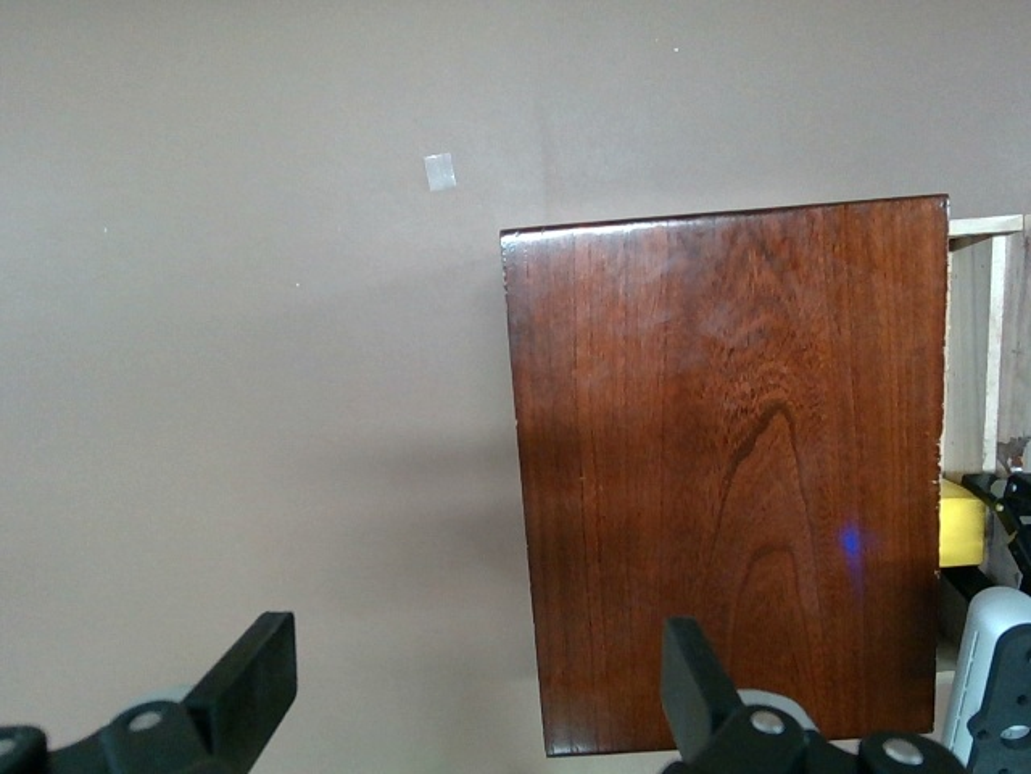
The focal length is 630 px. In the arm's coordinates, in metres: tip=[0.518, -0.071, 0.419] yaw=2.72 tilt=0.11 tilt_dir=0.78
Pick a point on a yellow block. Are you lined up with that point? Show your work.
Yellow block: pixel (960, 544)
Going straight down, the gripper lands at: (517, 430)
Offset right in the picture ≈ 0.287 m
Offset up in the picture ≈ -0.086 m
Picture right, in the arm's axes = (cos(yaw), sin(yaw)) = (cos(2.72), sin(2.72)) = (-0.912, 0.409)
Picture up, in the arm's axes = (-sin(yaw), cos(yaw)) = (-0.409, -0.912)
Move = offset right × picture right + offset up × picture up = 0.287 × (-0.912, 0.409) + (-0.086) × (-0.409, -0.912) = (-0.227, 0.196) m
New position = tip + move = (0.518, -0.071) + (-0.227, 0.196) = (0.291, 0.125) m
Length of the move = √((-0.227)² + 0.196²) = 0.300 m
Lined up (within 0.02 m)? 0.300 ≥ 0.02, so no
